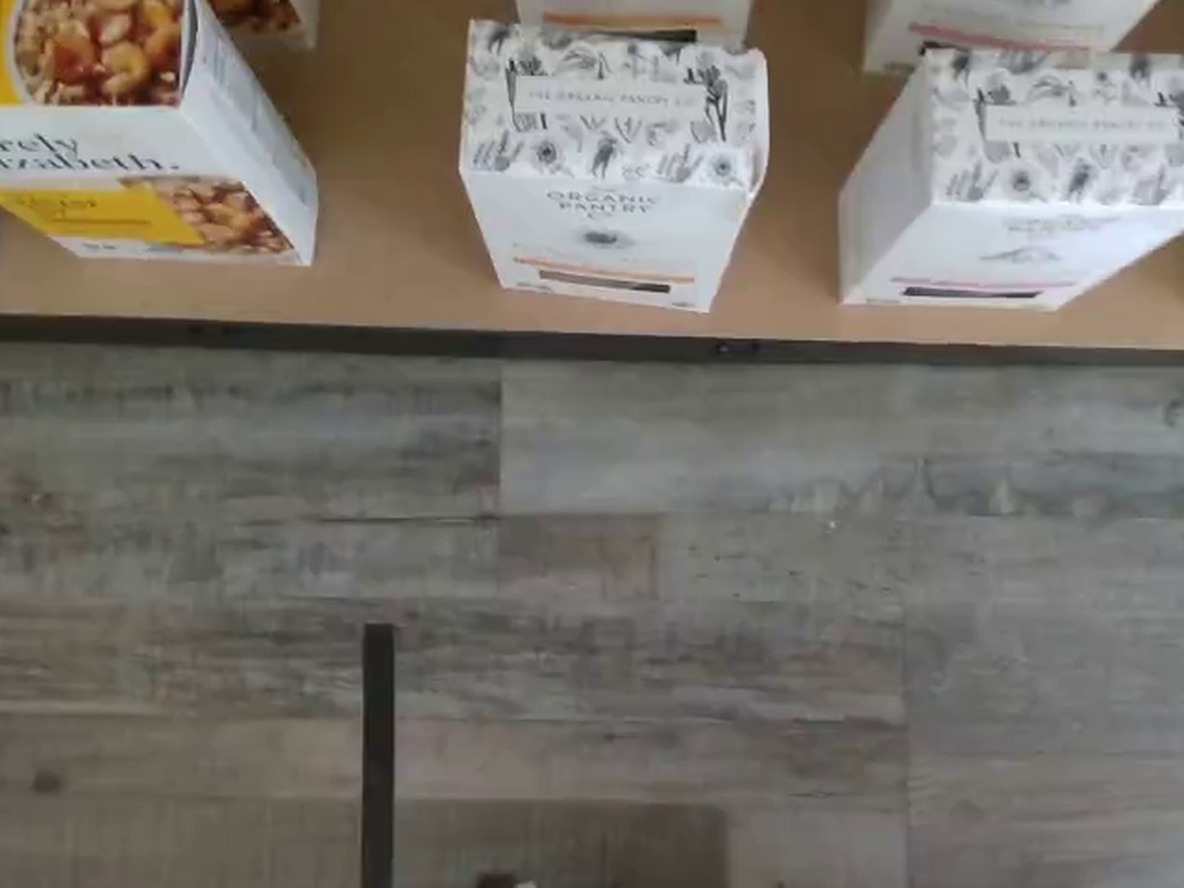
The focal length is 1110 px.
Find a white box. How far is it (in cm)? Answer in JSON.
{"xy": [615, 152], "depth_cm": 44.9}
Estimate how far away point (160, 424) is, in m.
0.698
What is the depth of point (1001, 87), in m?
0.456
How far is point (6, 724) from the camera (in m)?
0.677
